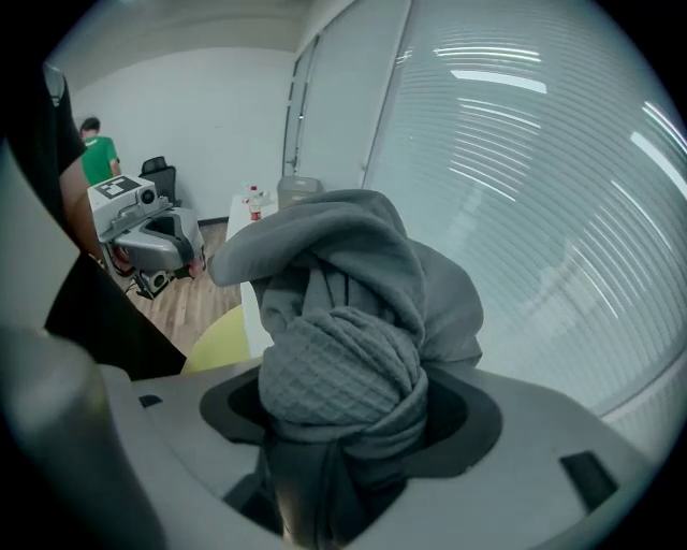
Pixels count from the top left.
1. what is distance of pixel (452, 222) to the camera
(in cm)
39.5
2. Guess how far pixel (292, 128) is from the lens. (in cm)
131.6
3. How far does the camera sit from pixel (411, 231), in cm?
52.6
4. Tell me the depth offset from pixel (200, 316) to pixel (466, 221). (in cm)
-74.7
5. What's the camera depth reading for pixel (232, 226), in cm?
79.7
